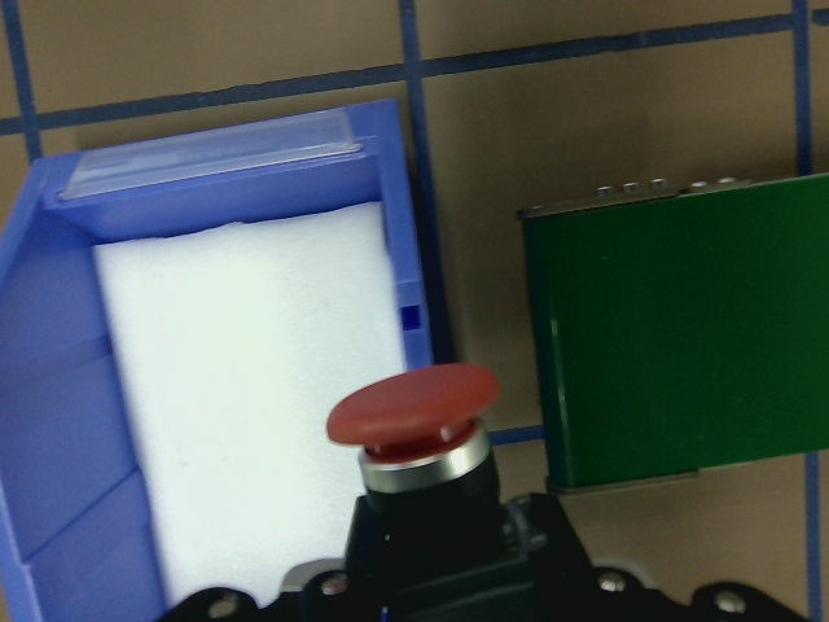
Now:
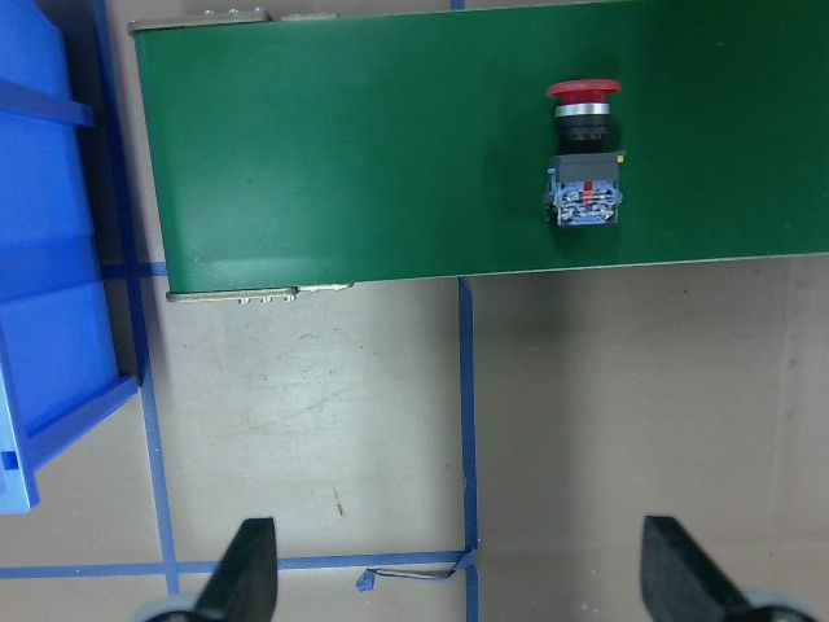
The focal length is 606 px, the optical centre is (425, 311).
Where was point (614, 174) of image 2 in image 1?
out of view
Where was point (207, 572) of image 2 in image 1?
out of view
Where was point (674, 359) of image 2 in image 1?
out of view
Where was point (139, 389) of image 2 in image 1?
hidden
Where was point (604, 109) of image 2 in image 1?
out of view
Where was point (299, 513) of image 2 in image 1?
out of view
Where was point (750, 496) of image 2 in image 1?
out of view
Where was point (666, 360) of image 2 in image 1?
out of view
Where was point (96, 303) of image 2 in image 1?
hidden
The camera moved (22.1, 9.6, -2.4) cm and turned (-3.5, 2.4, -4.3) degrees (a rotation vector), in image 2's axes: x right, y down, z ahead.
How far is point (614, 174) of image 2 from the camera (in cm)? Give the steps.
Same point in image 1: out of view, so can't triangulate
Depth ≈ 34.6 cm
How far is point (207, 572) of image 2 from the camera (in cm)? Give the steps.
Same point in image 1: out of view, so can't triangulate
Depth ≈ 48.4 cm
